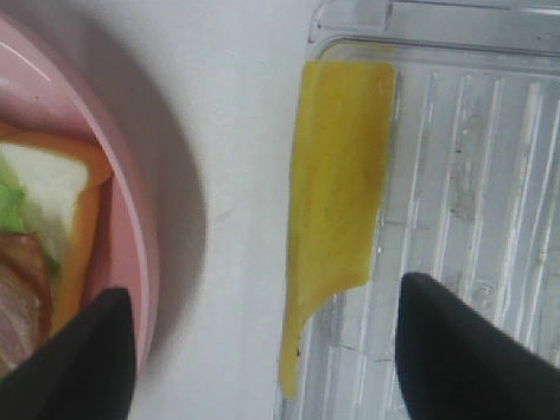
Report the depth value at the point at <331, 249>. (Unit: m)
0.189 metres

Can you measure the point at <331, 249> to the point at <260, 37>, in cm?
8.0 centimetres

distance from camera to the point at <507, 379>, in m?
0.082 metres

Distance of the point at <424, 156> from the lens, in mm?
211 millimetres

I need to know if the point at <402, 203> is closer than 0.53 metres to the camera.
yep

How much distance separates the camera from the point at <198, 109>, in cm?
21.7 centimetres

